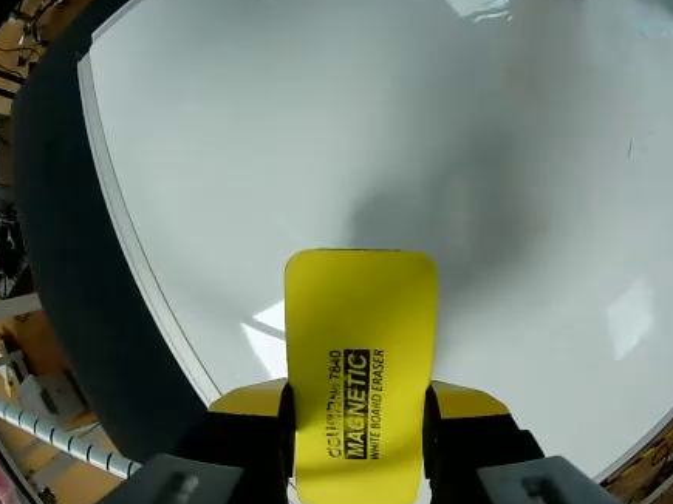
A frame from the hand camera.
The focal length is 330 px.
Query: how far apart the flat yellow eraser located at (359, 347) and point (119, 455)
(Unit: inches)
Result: 12.0 in
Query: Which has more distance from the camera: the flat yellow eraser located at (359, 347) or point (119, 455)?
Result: point (119, 455)
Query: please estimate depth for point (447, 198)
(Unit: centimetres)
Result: 16.9 cm
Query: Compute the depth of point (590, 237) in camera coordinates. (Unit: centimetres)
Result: 16.0 cm
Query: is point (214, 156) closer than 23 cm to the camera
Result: yes
